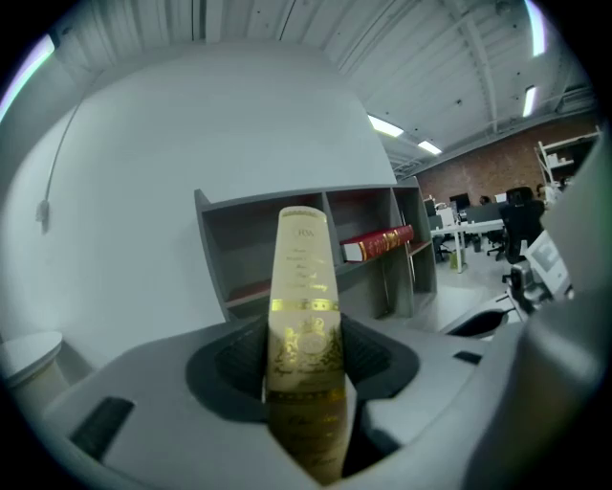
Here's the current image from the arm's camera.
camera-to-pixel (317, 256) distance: 104 millimeters.
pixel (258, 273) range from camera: 422 millimeters.
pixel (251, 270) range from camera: 415 millimeters.
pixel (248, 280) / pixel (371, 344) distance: 411 millimeters.
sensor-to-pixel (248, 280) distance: 407 millimeters.
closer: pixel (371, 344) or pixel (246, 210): Pixel (371, 344).
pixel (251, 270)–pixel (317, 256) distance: 362 millimeters.
